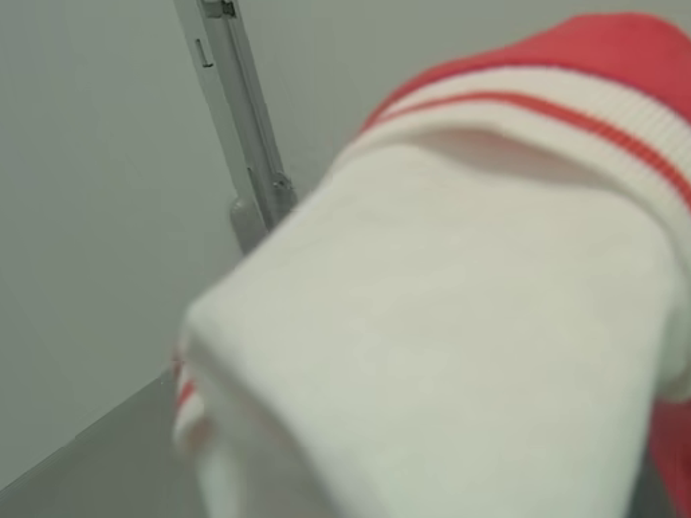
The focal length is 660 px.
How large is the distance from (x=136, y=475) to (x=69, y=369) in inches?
6.72

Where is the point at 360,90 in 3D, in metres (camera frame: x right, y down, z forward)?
(0.021, -0.227, 0.902)

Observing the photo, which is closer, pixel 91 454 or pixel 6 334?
pixel 6 334

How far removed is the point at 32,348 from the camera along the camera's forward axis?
83.5 cm

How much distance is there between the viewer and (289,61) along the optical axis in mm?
957

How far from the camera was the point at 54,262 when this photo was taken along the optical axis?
829 mm

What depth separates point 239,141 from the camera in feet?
3.21

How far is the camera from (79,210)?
834mm

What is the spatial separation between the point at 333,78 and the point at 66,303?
0.43m

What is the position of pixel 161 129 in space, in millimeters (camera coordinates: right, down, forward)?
(-220, -161, 881)

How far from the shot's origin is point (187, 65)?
88.3 cm

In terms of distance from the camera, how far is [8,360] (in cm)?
81.8

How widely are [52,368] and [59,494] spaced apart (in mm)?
197

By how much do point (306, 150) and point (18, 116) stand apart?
0.38 metres

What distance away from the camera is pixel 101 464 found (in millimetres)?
969
